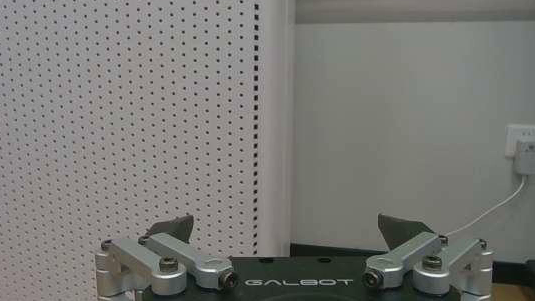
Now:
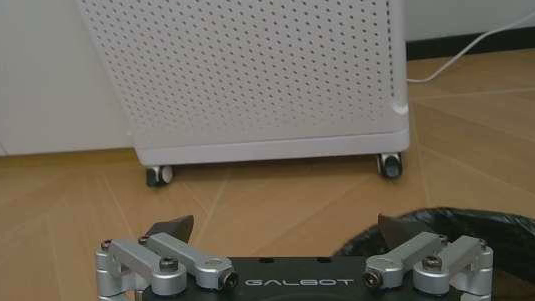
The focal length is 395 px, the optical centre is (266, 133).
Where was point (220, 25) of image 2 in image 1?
[94, 219]
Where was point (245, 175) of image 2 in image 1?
out of view
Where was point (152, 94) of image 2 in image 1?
[10, 271]
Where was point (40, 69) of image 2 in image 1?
out of view
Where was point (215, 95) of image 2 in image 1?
[75, 287]
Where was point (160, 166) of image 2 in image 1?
out of view
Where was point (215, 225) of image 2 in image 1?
out of view
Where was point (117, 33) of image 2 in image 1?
out of view
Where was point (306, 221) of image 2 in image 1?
out of view
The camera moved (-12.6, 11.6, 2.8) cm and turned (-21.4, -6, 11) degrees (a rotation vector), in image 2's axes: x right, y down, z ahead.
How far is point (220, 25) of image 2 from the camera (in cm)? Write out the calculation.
Match in image 1: (94, 219)
Lens distortion: small
With the camera's turn undone = (94, 219) rotated by (21.4, 6, -11) degrees = (149, 96)
Parallax in x = 149 − 220 = -71 px
Pixels from centre = 149 − 266 = -117 px
Depth = (focal length × move right − pixels from centre × move ahead) ÷ parallax = (395 × (-12.6) − (-117) × 2.8) ÷ (-71) = (-4977 − (-327.6)) ÷ (-71) = -4649.4 ÷ (-71) = 65.5 cm
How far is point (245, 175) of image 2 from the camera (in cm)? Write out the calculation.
Match in image 1: out of view, so can't triangulate
Estimated depth ≈ 85.5 cm
